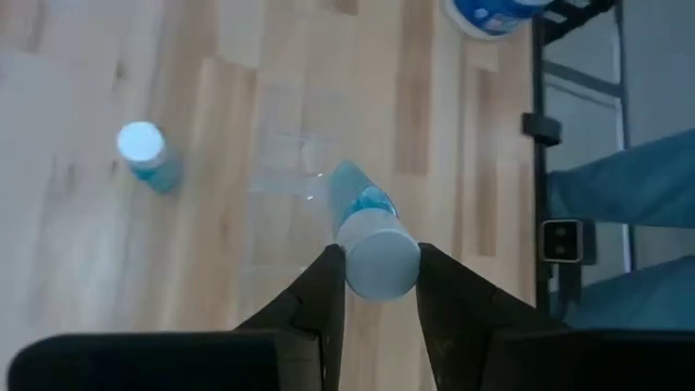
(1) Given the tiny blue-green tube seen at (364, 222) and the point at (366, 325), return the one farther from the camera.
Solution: the point at (366, 325)
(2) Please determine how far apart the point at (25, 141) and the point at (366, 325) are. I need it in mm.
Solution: 299 mm
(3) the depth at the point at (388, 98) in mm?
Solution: 356 mm
